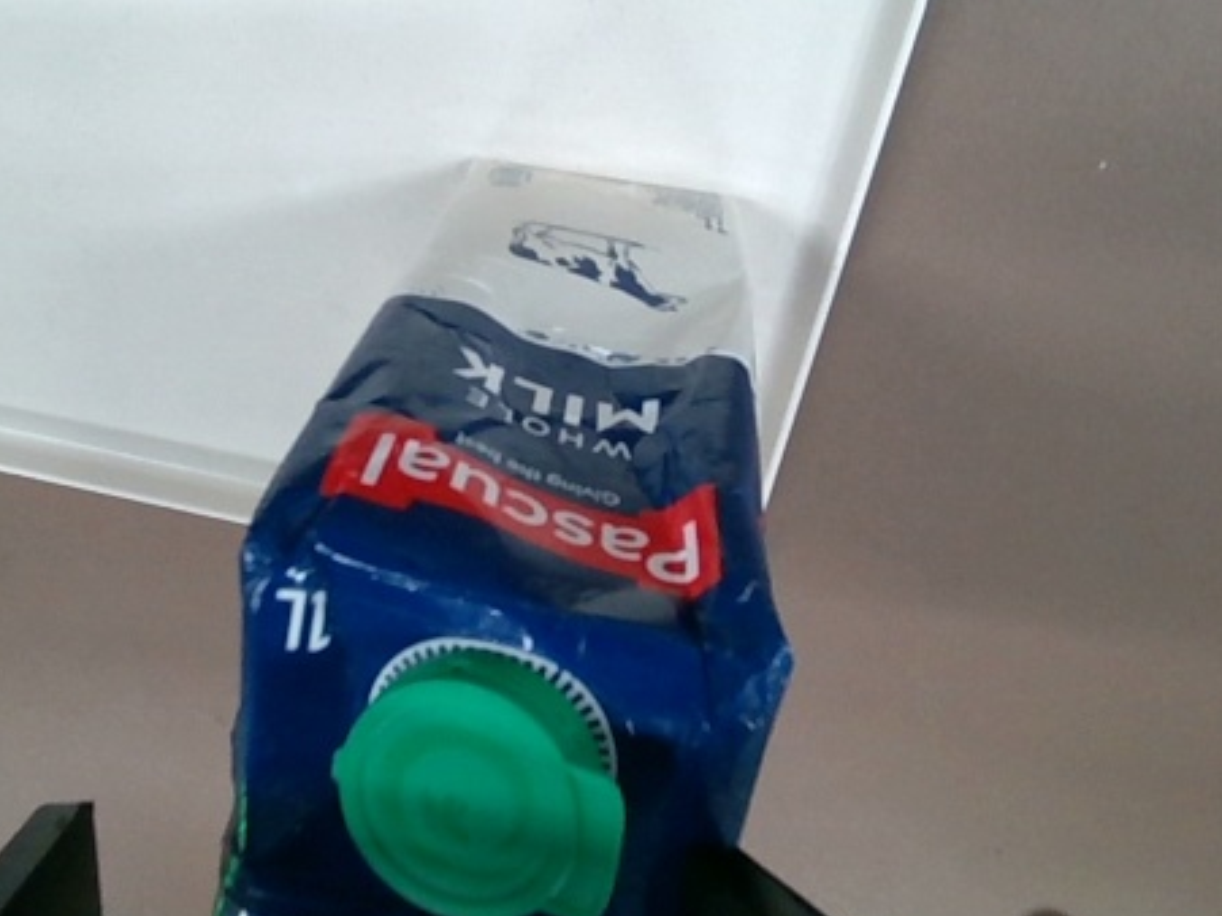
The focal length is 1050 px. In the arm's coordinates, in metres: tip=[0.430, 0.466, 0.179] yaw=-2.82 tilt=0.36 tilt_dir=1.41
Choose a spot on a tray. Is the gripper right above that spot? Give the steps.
Tray: pixel (418, 107)
Going straight down, the gripper lands at: (406, 816)
Offset right in the image ≈ -0.033 m
Offset up in the image ≈ 0.084 m
Image right, in the arm's axes = (cos(yaw), sin(yaw)) = (cos(-2.82), sin(-2.82)) = (-0.949, -0.316)
Image up, in the arm's axes = (-sin(yaw), cos(yaw)) = (0.316, -0.949)
Move = offset right · image right + offset up · image up = -0.033 · (-0.949, -0.316) + 0.084 · (0.316, -0.949) = (0.058, -0.069) m
Target = tip + move = (0.430, 0.466) + (0.058, -0.069) = (0.488, 0.397) m
Distance to move = √(0.058² + (-0.069)²) = 0.090 m
Lined up (within 0.02 m)? 0.090 ≥ 0.02, so no
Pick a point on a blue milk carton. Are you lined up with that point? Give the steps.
Blue milk carton: pixel (510, 678)
Going straight down, the gripper lands at: (406, 816)
Offset right in the image ≈ 0.019 m
Offset up in the image ≈ 0.046 m
Image right, in the arm's axes = (cos(yaw), sin(yaw)) = (cos(-2.82), sin(-2.82)) = (-0.949, -0.316)
Image up, in the arm's axes = (-sin(yaw), cos(yaw)) = (0.316, -0.949)
Move = offset right · image right + offset up · image up = 0.019 · (-0.949, -0.316) + 0.046 · (0.316, -0.949) = (-0.003, -0.050) m
Target = tip + move = (0.430, 0.466) + (-0.003, -0.050) = (0.427, 0.416) m
Distance to move = √((-0.003)² + (-0.050)²) = 0.050 m
Lined up (within 0.02 m)? 0.050 ≥ 0.02, so no
